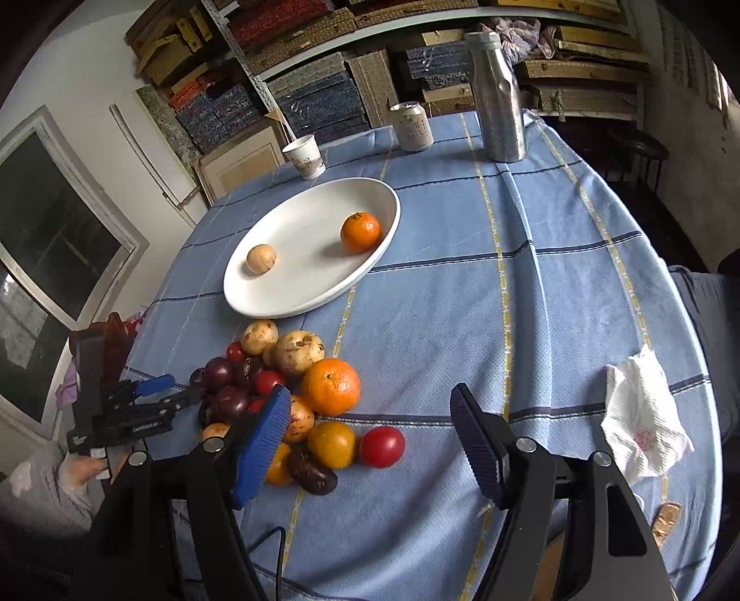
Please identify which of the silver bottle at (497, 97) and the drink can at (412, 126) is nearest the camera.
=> The silver bottle
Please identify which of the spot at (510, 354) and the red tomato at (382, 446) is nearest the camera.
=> The red tomato at (382, 446)
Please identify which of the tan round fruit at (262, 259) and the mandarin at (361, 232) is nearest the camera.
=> The mandarin
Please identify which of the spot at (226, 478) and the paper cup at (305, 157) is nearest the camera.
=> The spot at (226, 478)
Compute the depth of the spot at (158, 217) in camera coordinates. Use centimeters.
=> Approximately 116.6 centimeters
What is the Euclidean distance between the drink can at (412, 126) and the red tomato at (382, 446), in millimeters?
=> Approximately 481 millimeters
